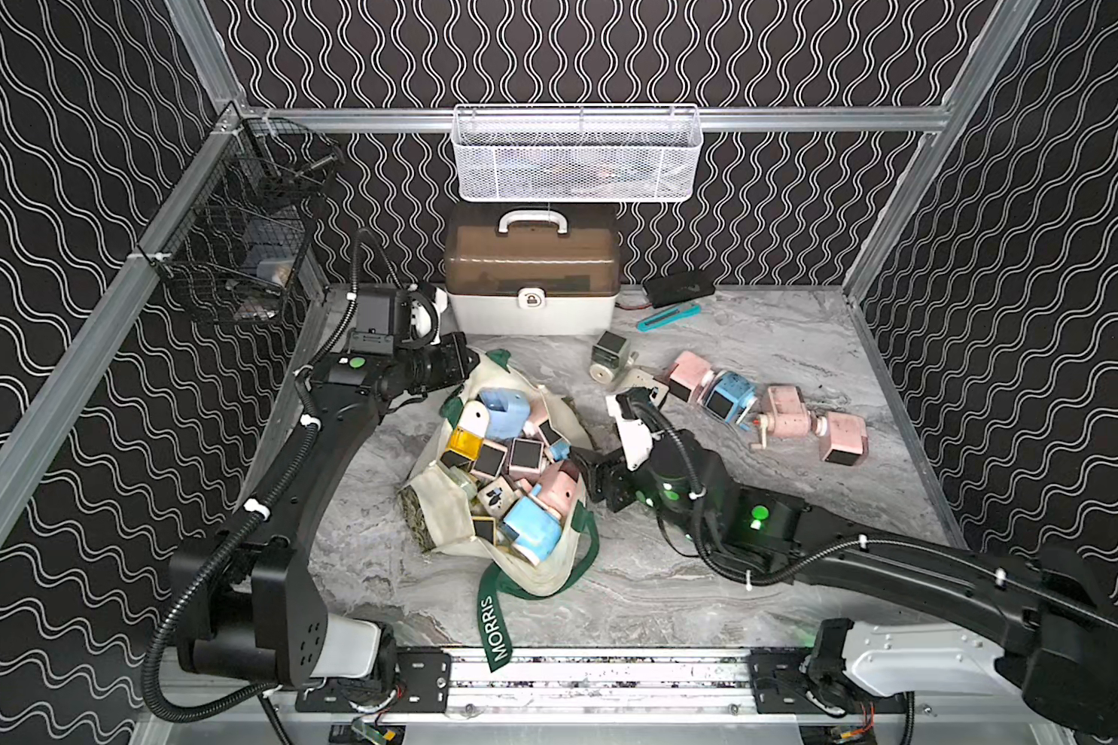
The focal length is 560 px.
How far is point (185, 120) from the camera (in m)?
0.835
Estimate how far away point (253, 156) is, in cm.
95.6
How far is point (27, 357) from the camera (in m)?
0.576
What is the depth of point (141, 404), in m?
0.740
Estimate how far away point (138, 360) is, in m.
0.735
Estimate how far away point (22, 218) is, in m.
0.563
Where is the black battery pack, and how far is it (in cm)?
(671, 290), 120.1 cm
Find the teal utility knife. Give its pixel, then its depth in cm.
(662, 317), 116.1 cm
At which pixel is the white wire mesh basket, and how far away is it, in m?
(600, 150), 0.612 m
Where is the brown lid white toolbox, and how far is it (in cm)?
(509, 270), 109.4 cm
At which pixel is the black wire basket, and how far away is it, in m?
(232, 247), 0.953 m
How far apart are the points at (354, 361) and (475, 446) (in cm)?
28.7
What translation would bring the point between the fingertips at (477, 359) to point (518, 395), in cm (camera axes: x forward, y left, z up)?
7.4, -5.5, -6.0
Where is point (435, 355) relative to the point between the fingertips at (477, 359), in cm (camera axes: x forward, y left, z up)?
-11.0, 3.9, 0.7
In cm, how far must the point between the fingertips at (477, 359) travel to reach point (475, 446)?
12.9
